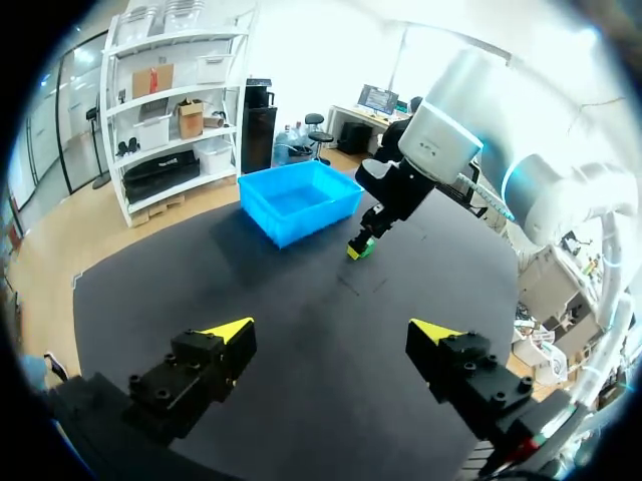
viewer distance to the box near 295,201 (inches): 19.0
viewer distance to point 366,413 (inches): 7.8
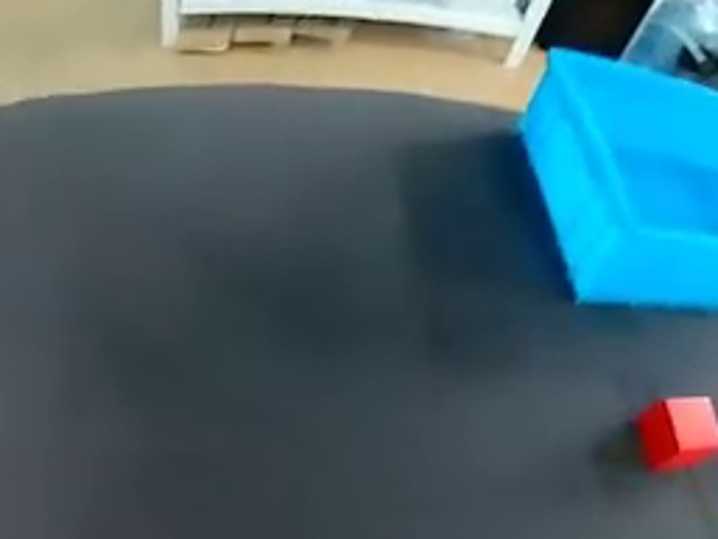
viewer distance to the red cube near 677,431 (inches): 9.6
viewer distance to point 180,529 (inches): 8.6
